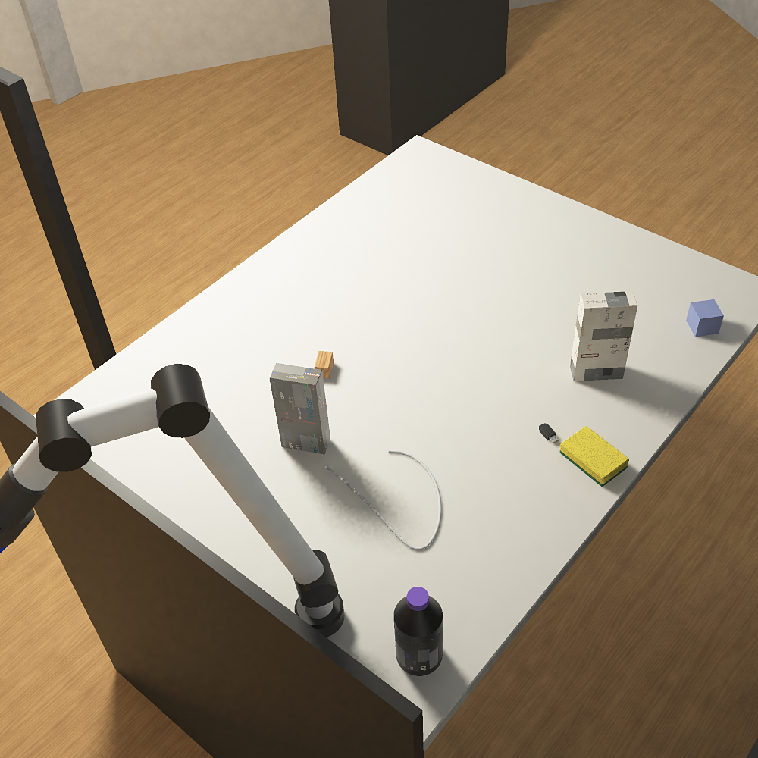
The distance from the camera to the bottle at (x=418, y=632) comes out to 4 ft.
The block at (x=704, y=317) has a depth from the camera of 6 ft.
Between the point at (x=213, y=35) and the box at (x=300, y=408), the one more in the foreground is the box at (x=300, y=408).
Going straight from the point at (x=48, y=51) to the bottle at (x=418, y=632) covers 12 ft.
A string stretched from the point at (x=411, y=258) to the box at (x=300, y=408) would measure 2 ft.
